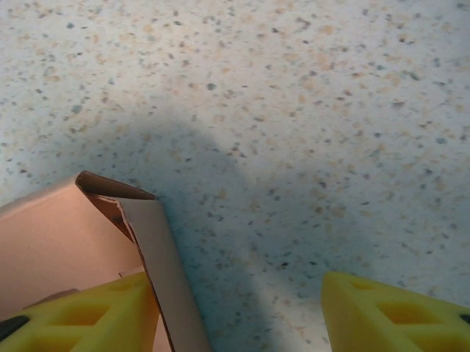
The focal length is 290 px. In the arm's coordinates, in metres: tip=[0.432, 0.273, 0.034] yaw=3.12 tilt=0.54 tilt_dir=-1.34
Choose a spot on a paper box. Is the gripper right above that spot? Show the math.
Paper box: pixel (59, 235)
Spot straight below the gripper: (247, 269)
Offset right in the image ≈ -0.052 m
Offset up in the image ≈ 0.018 m
Image right, in the arm's axes = (cos(yaw), sin(yaw)) = (cos(3.12), sin(3.12)) = (-1.000, 0.022)
Image up, in the arm's axes = (-sin(yaw), cos(yaw)) = (-0.022, -1.000)
Move = offset right × image right + offset up × image up = -0.052 × (-1.000, 0.022) + 0.018 × (-0.022, -1.000) = (0.052, -0.019) m
Target = tip + move = (0.432, 0.273) + (0.052, -0.019) = (0.484, 0.254) m
Length of the move = √(0.052² + (-0.019)²) = 0.055 m
Lined up (within 0.02 m)? 0.055 ≥ 0.02, so no
